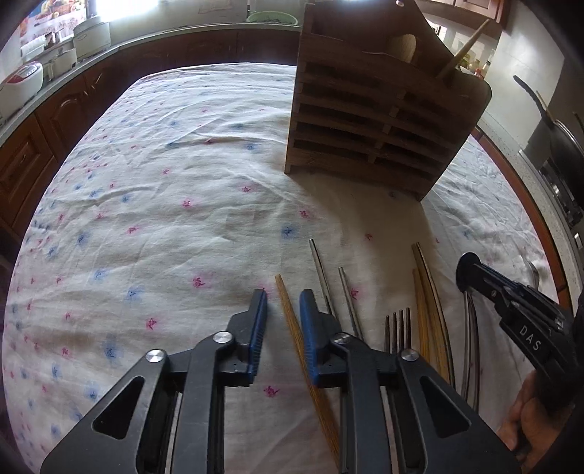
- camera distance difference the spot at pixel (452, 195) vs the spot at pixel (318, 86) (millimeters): 88
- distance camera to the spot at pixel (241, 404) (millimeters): 93
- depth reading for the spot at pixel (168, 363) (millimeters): 61
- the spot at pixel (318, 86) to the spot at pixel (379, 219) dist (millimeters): 111
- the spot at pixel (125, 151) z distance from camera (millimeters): 185
